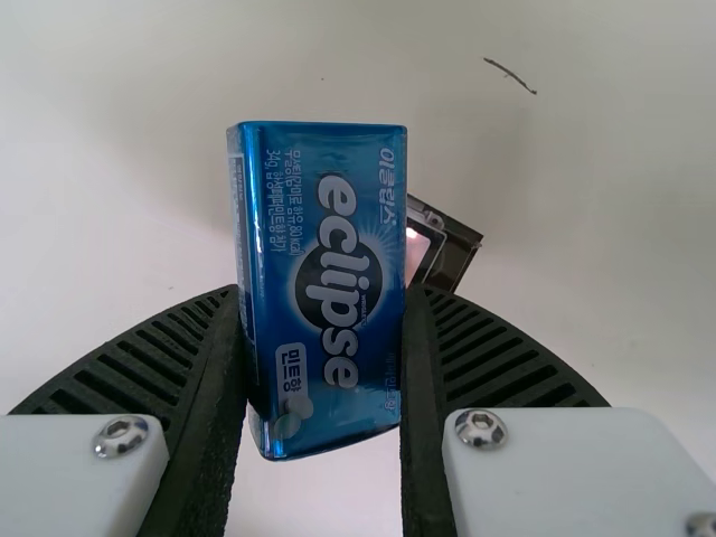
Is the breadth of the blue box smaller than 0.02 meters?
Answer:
no
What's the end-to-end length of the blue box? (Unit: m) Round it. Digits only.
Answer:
0.07
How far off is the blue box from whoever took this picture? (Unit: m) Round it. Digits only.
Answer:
0.09
